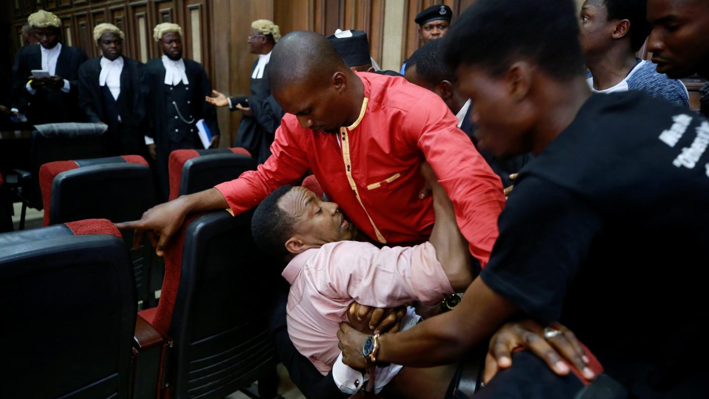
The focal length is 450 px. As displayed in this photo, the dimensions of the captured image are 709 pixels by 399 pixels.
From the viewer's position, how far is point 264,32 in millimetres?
3832

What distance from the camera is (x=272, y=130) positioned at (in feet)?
11.5

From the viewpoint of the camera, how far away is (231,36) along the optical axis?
4.53 m

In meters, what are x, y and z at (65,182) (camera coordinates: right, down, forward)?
(-1.11, -0.07, 1.71)

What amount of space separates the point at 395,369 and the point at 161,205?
2.84ft

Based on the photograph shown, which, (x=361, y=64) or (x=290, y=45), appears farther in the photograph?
(x=361, y=64)

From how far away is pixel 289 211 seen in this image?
137cm

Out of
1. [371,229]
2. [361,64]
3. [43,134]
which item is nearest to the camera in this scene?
[371,229]

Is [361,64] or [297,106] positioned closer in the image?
[297,106]

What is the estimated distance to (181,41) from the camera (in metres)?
4.60

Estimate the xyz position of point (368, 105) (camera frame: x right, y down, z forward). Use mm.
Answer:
(41, -276, 1317)

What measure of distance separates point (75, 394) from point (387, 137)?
1027mm

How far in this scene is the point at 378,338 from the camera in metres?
1.01

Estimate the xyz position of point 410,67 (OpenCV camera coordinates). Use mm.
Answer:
(256, -605, 2056)

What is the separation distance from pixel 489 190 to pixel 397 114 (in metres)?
0.37

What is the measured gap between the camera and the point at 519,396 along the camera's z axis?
0.51 m

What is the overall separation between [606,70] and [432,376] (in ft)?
4.69

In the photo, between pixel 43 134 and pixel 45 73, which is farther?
pixel 45 73

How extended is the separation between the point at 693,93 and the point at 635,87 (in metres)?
1.00

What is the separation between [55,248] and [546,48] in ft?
3.36

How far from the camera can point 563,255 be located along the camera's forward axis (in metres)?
0.59

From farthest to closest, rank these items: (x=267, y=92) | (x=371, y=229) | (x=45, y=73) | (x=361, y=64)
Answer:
(x=45, y=73) → (x=267, y=92) → (x=361, y=64) → (x=371, y=229)

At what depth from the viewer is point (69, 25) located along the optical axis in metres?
6.70
